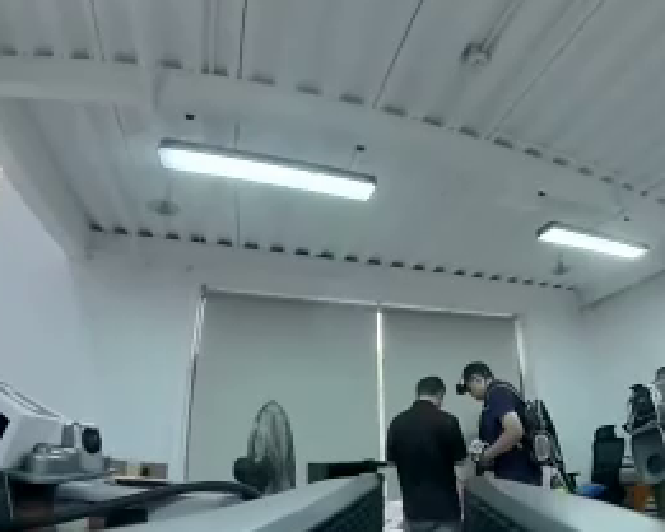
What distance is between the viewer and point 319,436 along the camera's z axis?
340.0 cm

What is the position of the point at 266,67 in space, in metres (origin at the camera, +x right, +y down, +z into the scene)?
(-0.352, -0.973, 1.847)

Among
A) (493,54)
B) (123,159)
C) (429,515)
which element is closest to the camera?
(493,54)

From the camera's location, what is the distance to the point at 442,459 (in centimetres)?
200.8

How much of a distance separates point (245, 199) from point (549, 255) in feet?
9.446

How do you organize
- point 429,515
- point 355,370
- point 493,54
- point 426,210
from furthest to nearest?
1. point 355,370
2. point 426,210
3. point 429,515
4. point 493,54

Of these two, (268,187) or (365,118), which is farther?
(268,187)

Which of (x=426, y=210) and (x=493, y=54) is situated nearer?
(x=493, y=54)

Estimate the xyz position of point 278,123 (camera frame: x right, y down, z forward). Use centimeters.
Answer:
(-30.1, -76.0, 206.4)

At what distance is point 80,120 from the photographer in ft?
7.187

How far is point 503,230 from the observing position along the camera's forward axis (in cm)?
309.1

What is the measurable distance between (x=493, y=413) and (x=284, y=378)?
206.7 cm

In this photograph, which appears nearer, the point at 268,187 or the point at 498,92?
the point at 498,92

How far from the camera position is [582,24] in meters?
1.362

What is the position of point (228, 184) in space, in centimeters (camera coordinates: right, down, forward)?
(-74.0, -56.9, 275.4)

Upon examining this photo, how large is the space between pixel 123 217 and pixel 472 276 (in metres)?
3.437

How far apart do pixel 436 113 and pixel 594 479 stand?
149.18 inches

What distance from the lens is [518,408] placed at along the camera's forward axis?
1.923 m

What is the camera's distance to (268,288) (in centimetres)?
365.8

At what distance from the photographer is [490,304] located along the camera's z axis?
3.990 meters

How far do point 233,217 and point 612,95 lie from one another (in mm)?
2790

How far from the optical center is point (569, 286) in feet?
13.734

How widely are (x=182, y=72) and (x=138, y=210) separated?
1559mm
